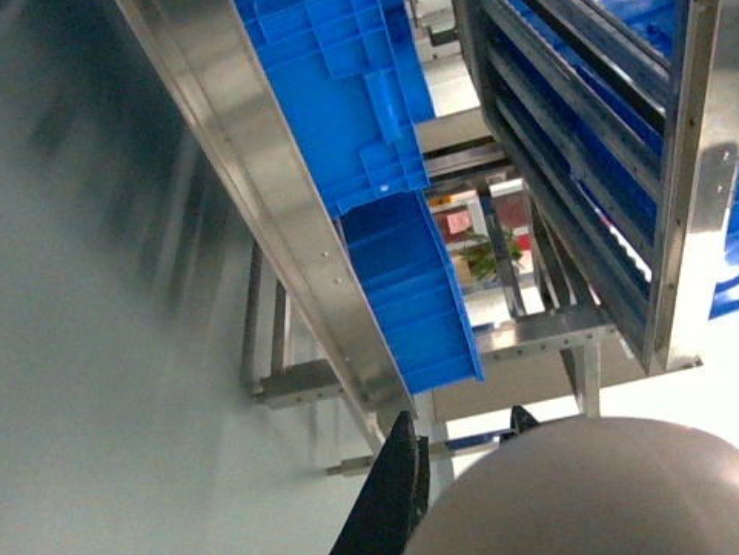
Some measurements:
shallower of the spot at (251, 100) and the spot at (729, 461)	The spot at (729, 461).
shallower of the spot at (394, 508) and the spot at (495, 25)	The spot at (394, 508).
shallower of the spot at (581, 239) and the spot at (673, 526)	The spot at (673, 526).
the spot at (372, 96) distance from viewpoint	0.766 m.
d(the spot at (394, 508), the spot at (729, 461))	0.045 m.
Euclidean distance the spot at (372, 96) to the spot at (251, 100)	0.157 m.
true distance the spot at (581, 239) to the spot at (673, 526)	1.354 m.
